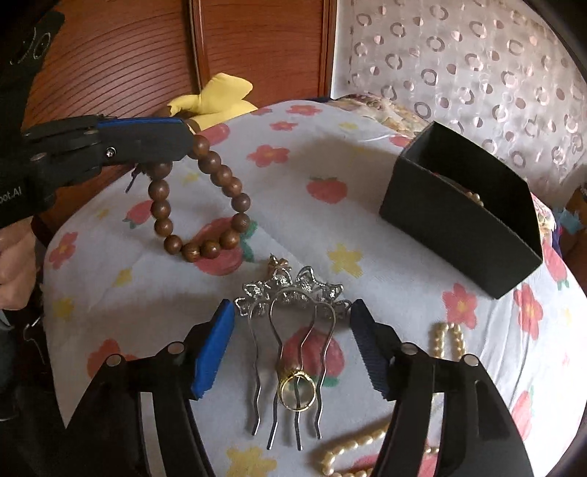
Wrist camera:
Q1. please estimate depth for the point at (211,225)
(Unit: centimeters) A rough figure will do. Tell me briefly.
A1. Roughly 16 cm.

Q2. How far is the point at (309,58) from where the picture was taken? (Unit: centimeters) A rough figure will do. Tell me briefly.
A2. Close to 82 cm.

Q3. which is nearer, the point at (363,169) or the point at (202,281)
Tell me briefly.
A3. The point at (202,281).

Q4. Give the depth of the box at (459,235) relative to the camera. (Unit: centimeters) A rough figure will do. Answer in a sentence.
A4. The camera is 12 cm from the box at (459,235).

